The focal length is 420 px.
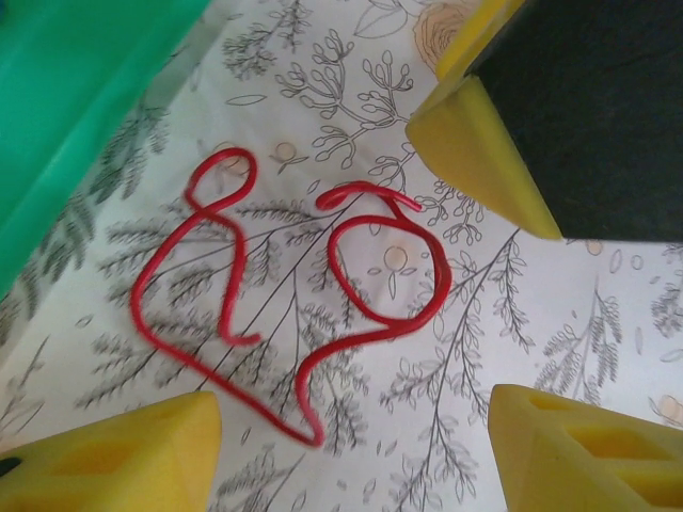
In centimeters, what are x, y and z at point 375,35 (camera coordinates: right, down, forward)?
(1.2, -8.7, 16.3)

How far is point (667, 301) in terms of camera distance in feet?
0.585

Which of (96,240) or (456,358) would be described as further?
(456,358)

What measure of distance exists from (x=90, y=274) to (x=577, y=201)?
131mm

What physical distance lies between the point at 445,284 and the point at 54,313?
0.418ft

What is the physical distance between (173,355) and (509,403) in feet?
0.322

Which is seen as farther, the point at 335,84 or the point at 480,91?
the point at 335,84

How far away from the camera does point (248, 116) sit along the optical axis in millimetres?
146

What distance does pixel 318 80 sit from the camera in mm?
155

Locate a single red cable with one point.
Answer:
(353, 340)

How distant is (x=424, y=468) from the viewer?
142 millimetres

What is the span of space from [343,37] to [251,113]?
4.9 centimetres

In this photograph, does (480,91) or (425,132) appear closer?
(480,91)

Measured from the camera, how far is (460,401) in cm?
14.9

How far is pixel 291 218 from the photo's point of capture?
0.474ft

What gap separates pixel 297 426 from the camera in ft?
0.442

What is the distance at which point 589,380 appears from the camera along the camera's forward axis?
0.163 metres

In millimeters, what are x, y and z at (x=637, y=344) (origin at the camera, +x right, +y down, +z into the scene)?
(122, 36, 171)
